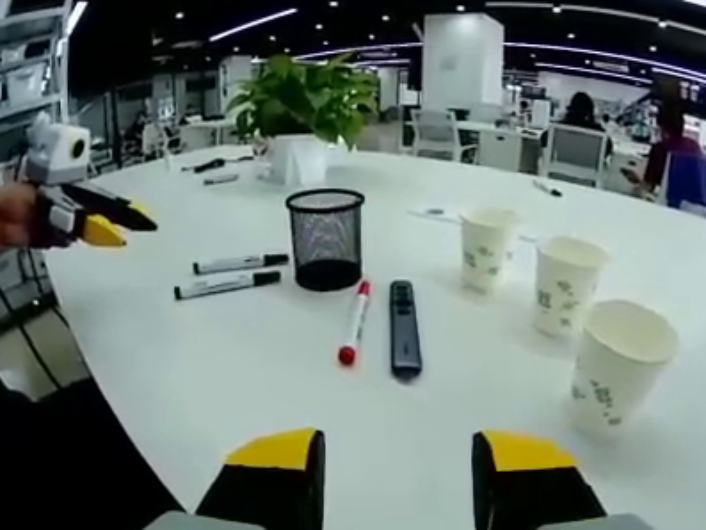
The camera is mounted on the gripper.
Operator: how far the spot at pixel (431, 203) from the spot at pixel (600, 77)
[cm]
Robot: 642 cm
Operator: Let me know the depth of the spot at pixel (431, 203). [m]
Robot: 0.75 m
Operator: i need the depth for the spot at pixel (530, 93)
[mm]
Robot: 5240 mm
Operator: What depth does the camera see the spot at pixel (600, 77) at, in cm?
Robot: 475 cm
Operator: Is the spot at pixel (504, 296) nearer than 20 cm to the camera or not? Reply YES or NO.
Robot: NO
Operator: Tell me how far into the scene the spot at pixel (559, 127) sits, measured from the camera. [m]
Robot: 2.25 m
